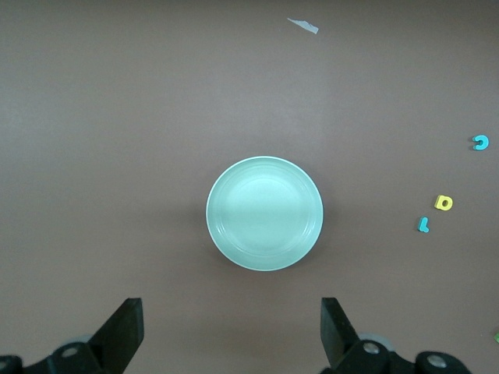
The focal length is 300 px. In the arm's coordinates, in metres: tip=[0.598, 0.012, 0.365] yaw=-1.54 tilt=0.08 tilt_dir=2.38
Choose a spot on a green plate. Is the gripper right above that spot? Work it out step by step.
Green plate: at (263, 206)
Spot straight below the gripper: (257, 196)
Offset right in the picture ≈ 0.010 m
Offset up in the picture ≈ -0.017 m
Picture right, in the arm's axes = (cos(yaw), sin(yaw)) = (cos(-1.54), sin(-1.54)) = (0.031, -1.000)
Picture up, in the arm's axes = (-sin(yaw), cos(yaw)) = (1.000, 0.031)
Move = offset right · picture right + offset up · picture up = 0.010 · (0.031, -1.000) + (-0.017) · (1.000, 0.031) = (-0.017, -0.011) m
Target = tip + move = (0.598, 0.012) + (-0.017, -0.011) = (0.581, 0.001) m
Length of the move = √((-0.017)² + (-0.011)²) = 0.02025 m
Lined up (within 0.02 m)? 0.02025 ≥ 0.02, so no
